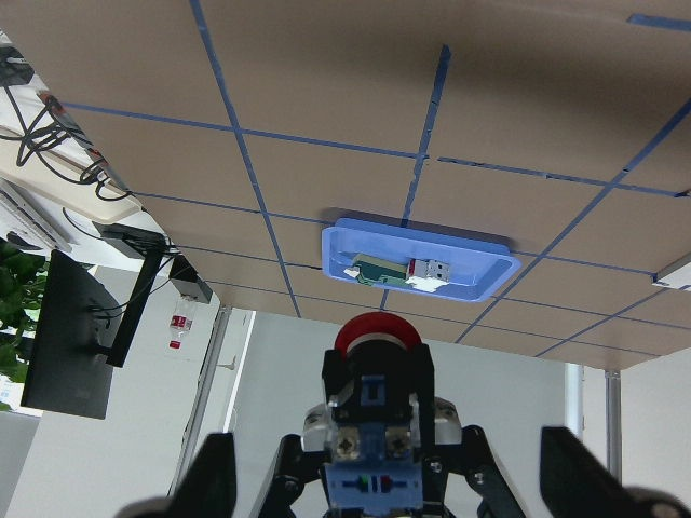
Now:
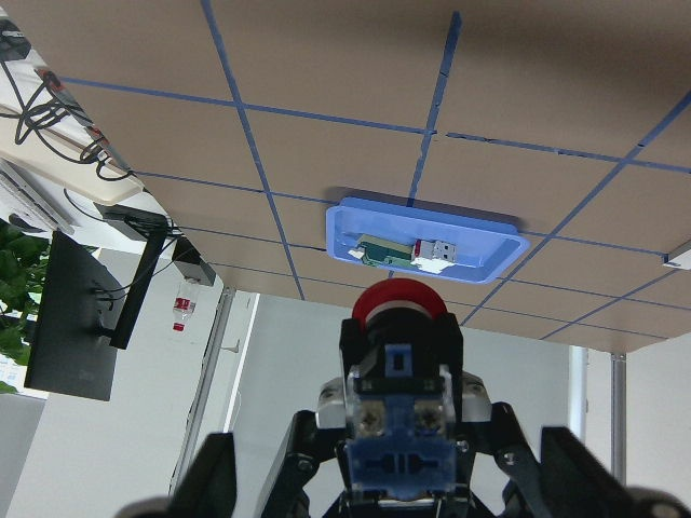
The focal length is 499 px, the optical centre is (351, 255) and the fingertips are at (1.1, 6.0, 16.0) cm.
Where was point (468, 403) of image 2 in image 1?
[440, 426]
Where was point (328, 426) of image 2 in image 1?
[312, 450]
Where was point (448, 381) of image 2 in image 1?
[416, 409]
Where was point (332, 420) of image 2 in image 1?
[315, 444]
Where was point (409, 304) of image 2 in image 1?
[387, 337]
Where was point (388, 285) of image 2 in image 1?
[368, 318]
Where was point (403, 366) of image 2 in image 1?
[377, 395]
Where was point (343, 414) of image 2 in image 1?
[324, 440]
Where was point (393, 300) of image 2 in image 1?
[372, 332]
